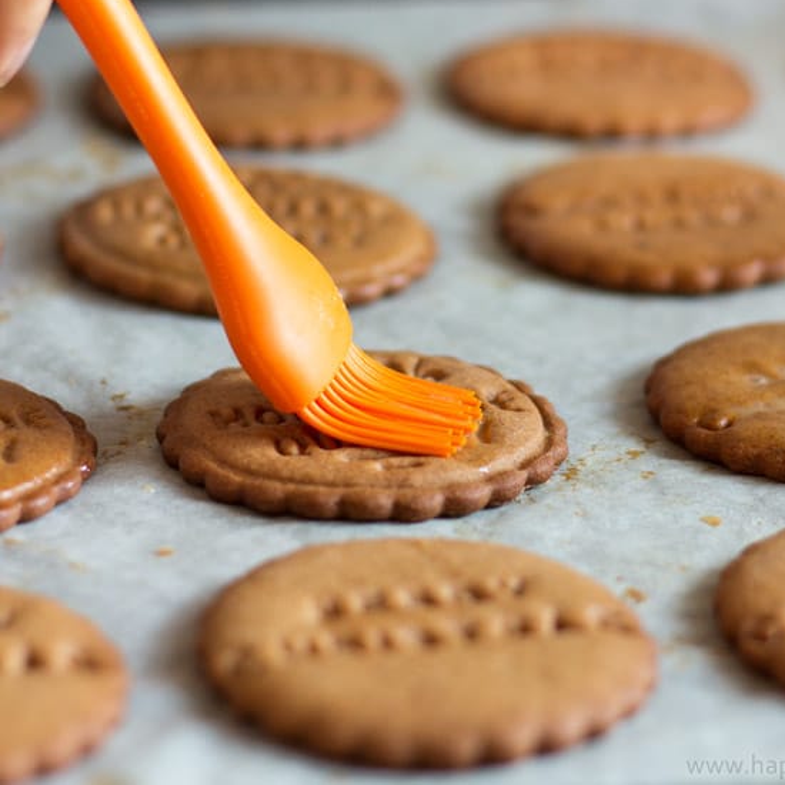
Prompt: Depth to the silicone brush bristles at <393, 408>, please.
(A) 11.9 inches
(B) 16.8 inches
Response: B

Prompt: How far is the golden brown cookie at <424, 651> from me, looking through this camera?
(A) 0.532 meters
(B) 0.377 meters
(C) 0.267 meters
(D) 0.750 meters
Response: B

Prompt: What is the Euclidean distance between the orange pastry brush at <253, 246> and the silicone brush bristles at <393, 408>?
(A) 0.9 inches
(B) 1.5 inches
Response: B

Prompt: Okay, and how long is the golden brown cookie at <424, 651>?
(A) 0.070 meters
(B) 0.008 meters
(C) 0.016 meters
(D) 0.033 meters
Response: A

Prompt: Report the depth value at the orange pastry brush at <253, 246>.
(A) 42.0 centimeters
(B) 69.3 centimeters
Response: A

